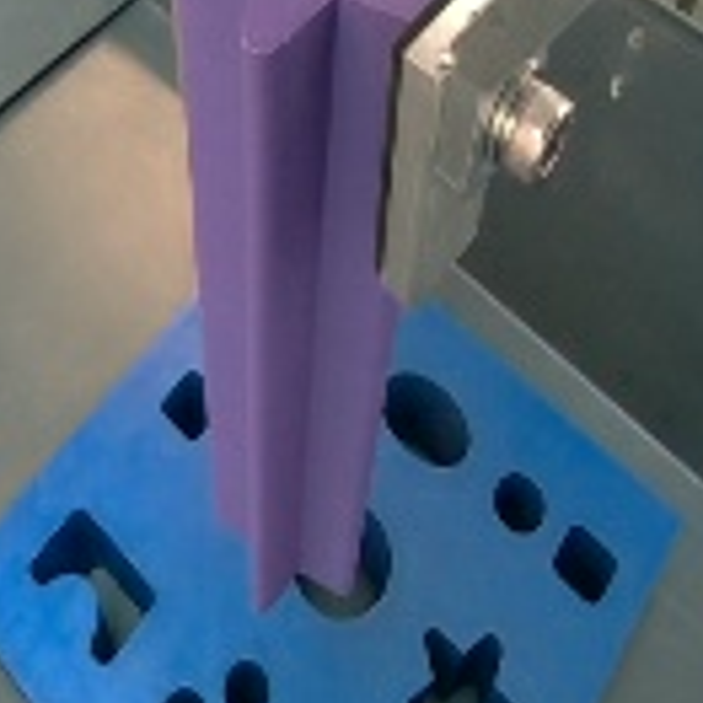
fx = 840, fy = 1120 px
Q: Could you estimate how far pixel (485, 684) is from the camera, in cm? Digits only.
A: 37.0
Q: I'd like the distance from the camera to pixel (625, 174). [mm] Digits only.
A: 416
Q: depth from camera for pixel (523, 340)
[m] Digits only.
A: 0.480
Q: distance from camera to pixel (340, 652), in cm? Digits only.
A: 34.5
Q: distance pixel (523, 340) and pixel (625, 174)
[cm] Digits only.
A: 9.5
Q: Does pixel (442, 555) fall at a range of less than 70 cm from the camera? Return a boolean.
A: True
